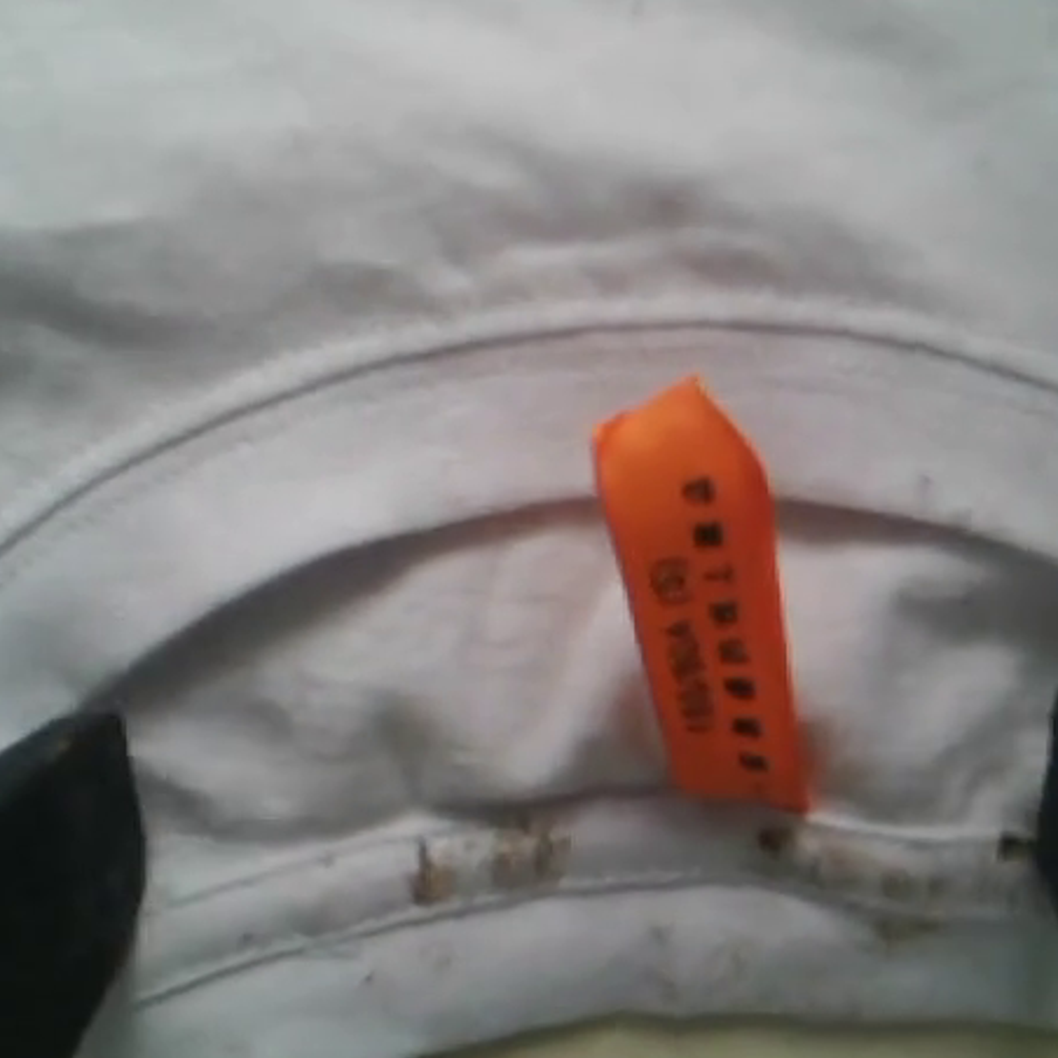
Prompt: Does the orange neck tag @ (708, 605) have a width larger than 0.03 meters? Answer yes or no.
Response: No

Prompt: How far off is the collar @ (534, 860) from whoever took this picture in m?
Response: Maybe 0.124 meters.

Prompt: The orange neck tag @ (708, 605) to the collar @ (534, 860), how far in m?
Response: It's about 0.039 meters.

